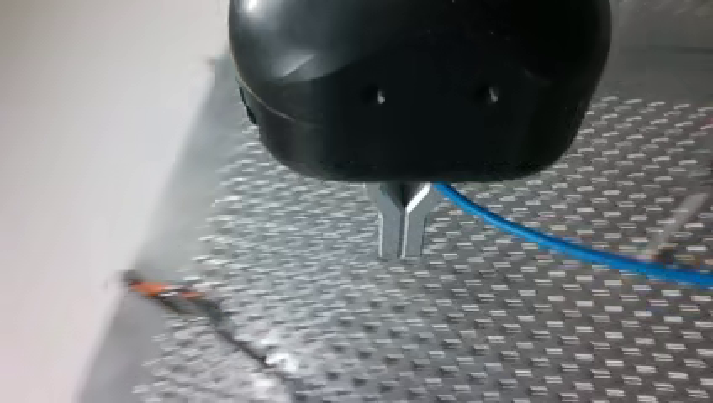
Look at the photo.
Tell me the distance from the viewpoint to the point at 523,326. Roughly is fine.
37 centimetres

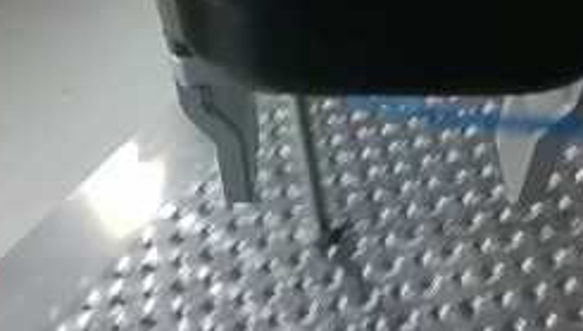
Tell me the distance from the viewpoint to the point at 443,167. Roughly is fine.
37 centimetres

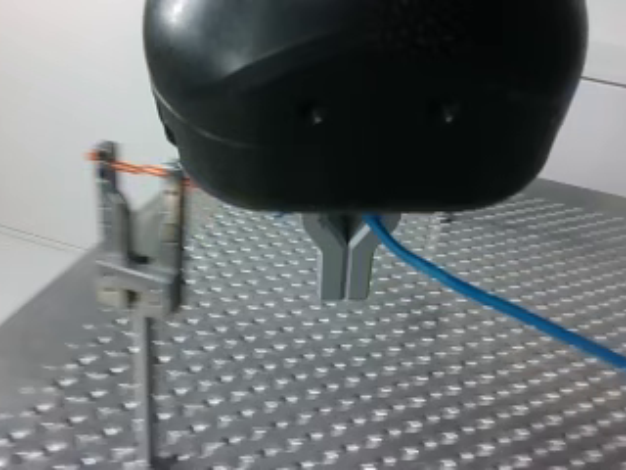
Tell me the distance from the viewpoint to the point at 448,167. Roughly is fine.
9 centimetres

